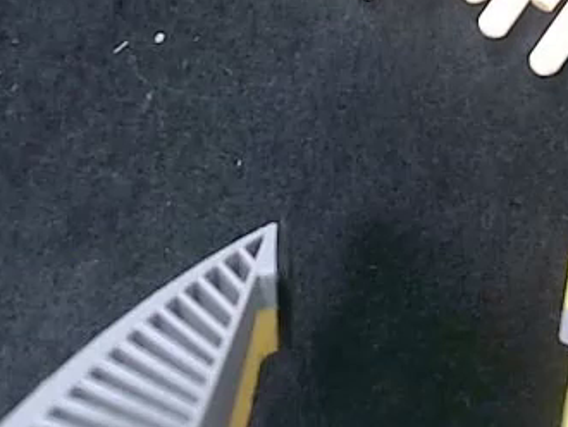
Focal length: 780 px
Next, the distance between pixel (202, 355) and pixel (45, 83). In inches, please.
3.1 inches
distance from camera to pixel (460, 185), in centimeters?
14.3 centimeters
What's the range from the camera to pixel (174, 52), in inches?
6.0 inches
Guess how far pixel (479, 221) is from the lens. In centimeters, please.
14.2 centimeters
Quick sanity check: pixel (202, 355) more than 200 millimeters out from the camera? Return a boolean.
False
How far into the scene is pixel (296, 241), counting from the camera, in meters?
0.147 meters
